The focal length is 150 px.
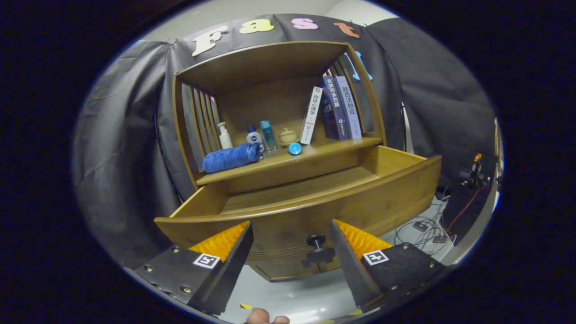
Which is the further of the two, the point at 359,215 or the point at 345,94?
the point at 345,94

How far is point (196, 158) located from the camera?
2.216ft

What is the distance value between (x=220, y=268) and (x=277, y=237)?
0.113 metres

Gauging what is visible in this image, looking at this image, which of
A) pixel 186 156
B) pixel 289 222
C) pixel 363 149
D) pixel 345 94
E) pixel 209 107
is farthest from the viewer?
pixel 209 107

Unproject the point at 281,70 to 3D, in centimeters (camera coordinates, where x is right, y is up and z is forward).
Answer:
(-3.9, 45.7, 47.8)

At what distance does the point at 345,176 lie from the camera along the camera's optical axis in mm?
450

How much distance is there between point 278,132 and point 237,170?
37.3cm

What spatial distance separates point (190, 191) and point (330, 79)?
87.3 centimetres

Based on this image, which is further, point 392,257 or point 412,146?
point 412,146

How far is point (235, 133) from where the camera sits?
640 millimetres

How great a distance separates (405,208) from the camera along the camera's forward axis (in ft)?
0.601

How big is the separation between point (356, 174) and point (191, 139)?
796 mm

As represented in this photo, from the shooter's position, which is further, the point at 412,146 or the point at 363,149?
the point at 412,146

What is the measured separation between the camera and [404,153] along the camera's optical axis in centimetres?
25.4

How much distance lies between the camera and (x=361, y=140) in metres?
0.394

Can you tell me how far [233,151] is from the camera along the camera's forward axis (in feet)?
1.252

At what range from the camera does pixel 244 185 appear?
0.485 meters

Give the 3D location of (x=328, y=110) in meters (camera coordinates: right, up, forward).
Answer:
(0.135, 0.240, 0.492)

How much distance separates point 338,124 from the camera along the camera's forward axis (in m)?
0.451

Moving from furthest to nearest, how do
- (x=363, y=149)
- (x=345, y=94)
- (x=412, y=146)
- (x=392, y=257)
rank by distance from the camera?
(x=412, y=146)
(x=363, y=149)
(x=345, y=94)
(x=392, y=257)

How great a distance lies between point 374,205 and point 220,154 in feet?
1.274

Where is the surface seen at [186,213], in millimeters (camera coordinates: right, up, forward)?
(-214, -105, 230)

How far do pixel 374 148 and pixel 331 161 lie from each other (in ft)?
0.516
